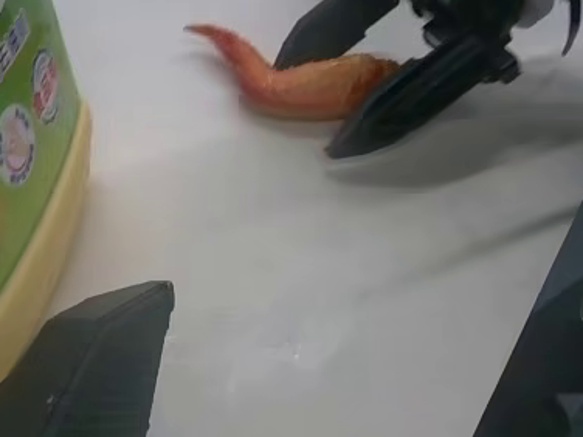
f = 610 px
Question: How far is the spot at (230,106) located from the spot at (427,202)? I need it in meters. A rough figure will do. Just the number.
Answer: 0.11

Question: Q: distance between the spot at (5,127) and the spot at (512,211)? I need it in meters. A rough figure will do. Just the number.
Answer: 0.20

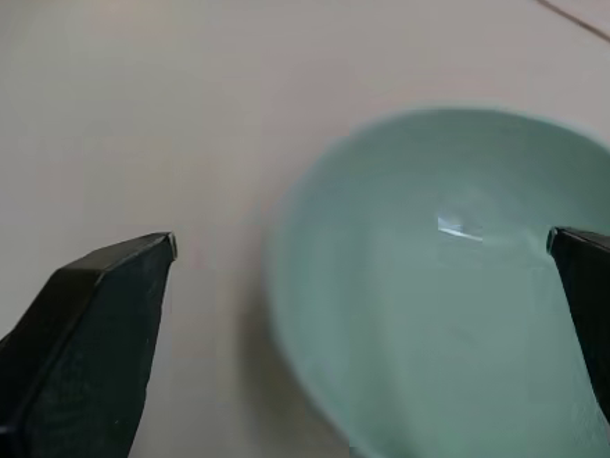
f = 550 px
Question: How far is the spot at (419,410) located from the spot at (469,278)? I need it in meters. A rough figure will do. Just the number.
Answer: 0.05

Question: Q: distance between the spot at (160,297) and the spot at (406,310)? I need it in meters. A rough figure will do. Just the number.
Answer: 0.11

